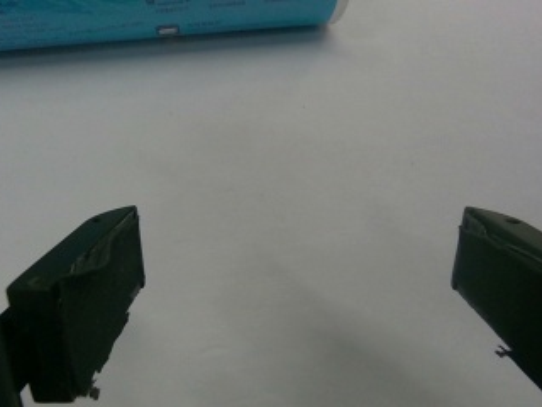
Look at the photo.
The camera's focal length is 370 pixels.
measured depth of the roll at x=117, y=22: 18 cm
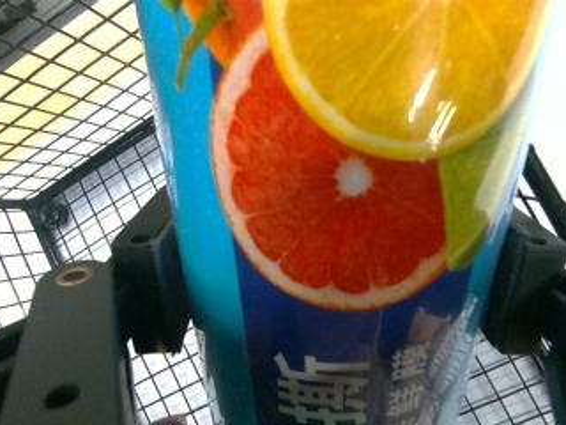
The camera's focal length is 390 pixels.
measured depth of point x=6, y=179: 21 cm
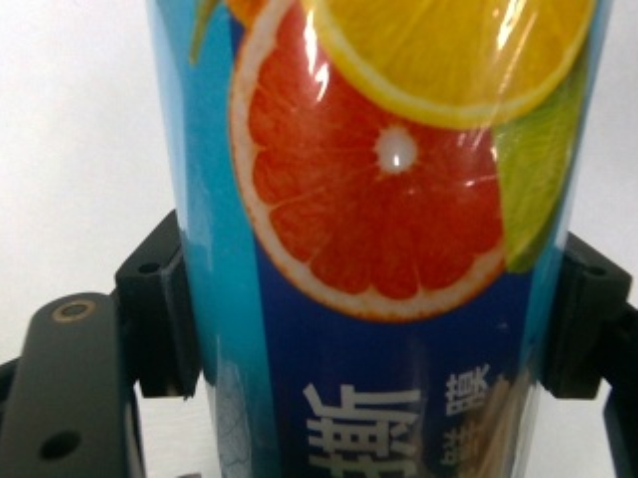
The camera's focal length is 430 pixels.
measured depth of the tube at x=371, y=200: 6 cm
